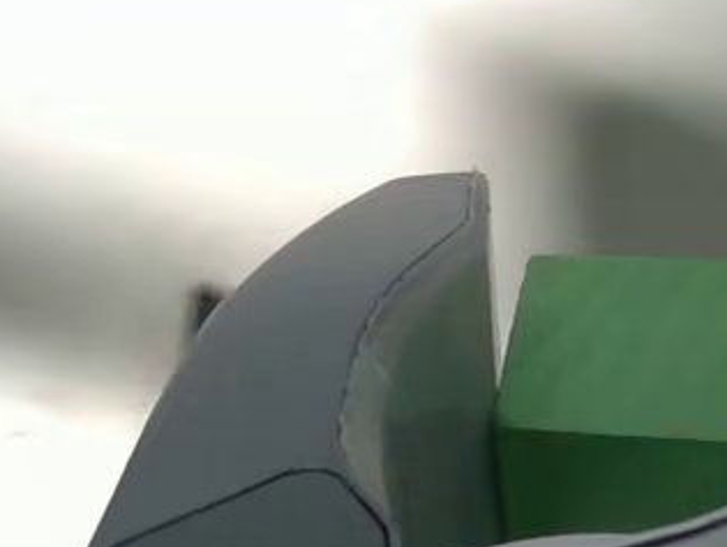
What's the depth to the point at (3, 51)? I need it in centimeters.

23.4cm

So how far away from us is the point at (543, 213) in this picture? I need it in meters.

0.217m

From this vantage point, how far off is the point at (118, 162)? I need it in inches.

9.7in

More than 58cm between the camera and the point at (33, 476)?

no

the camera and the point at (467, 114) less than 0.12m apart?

no

